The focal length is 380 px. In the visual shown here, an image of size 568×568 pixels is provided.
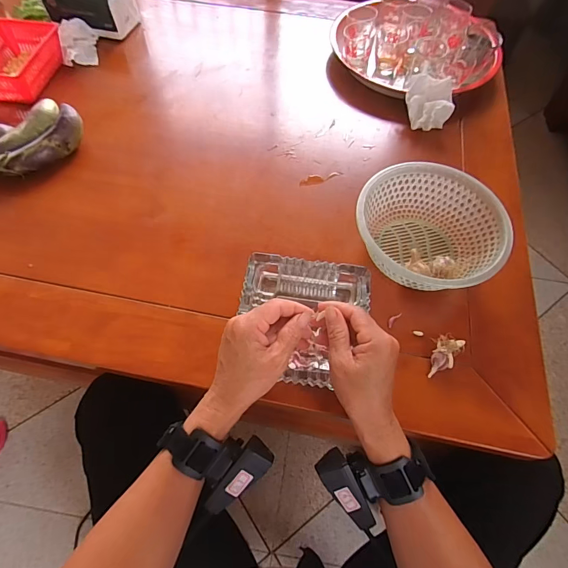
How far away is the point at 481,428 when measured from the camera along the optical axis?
407mm

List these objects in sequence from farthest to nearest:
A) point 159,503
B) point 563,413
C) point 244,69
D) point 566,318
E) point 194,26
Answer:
point 566,318
point 563,413
point 194,26
point 244,69
point 159,503

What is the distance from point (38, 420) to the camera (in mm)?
885

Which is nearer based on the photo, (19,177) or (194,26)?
(19,177)

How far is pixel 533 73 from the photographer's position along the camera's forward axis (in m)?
1.485

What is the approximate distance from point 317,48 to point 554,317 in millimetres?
988

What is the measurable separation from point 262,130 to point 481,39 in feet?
1.412

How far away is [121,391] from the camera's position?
53.6 centimetres

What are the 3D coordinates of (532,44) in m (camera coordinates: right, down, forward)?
(0.966, -0.930, 1.459)

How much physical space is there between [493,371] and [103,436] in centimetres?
50.7

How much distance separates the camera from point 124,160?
0.578 metres

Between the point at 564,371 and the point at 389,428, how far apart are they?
98.2 cm

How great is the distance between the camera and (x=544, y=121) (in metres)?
1.493

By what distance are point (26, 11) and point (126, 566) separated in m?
0.964

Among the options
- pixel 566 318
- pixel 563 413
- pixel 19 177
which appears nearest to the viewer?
pixel 19 177

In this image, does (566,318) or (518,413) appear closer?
(518,413)

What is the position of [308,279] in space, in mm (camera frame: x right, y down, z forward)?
(30, -5, 469)

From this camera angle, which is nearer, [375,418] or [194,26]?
[375,418]

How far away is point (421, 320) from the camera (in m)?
0.461

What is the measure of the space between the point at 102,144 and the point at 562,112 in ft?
5.229

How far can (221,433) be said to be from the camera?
328mm

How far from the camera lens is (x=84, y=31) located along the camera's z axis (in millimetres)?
699

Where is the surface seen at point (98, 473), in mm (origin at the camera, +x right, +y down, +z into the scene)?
(-244, 249, 494)
